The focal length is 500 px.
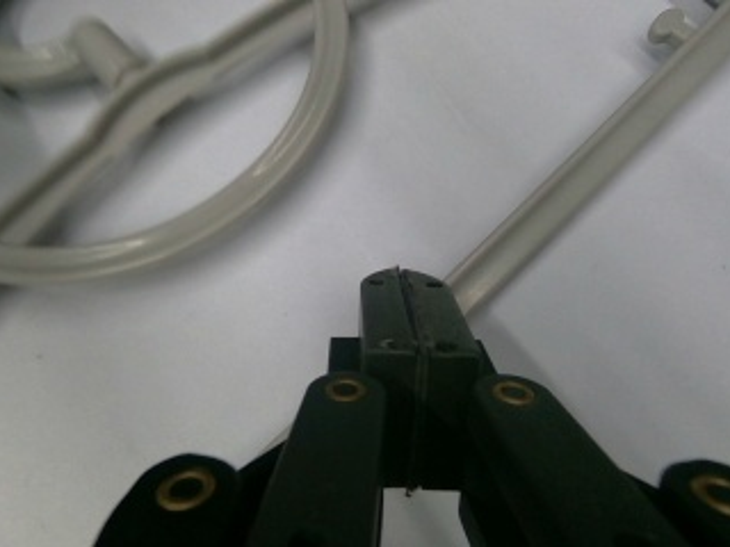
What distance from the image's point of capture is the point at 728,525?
0.050 m

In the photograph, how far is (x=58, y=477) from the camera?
0.377ft

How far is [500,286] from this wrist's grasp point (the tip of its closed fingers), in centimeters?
3.2

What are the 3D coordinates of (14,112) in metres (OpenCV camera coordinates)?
(-0.109, -0.050, 0.149)

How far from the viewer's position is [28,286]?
0.131 m

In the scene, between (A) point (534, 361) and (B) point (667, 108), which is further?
(B) point (667, 108)

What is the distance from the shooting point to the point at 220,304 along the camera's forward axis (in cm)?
12.7

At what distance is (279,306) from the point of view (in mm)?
127

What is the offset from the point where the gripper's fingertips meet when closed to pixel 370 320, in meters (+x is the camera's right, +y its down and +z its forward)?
(-0.005, 0.001, -0.031)

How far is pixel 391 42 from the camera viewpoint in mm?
153

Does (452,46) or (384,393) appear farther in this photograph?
(452,46)

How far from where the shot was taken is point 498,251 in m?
0.129

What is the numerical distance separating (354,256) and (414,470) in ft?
0.216

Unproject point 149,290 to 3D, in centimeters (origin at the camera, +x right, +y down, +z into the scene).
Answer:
(-5.7, 0.5, 12.9)

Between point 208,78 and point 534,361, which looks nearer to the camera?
point 534,361

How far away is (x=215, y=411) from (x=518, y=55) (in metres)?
0.132

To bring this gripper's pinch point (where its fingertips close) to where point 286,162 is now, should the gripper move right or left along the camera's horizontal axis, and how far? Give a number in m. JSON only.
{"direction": "left", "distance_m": 0.028}

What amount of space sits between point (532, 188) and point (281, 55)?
0.282ft

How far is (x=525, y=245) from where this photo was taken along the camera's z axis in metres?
0.129

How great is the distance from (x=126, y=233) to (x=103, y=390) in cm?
4.3

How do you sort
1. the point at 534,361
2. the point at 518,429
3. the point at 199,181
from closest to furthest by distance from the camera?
the point at 518,429 → the point at 534,361 → the point at 199,181

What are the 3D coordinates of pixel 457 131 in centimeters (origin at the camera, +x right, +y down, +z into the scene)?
(2.6, -4.1, 14.2)

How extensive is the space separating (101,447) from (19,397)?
2.6cm

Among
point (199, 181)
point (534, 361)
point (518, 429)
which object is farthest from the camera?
point (199, 181)

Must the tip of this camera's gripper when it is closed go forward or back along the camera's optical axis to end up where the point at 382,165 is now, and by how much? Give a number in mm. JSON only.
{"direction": "forward", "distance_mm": 27}

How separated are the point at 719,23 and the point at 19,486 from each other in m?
0.229

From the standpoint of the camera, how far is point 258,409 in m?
0.118
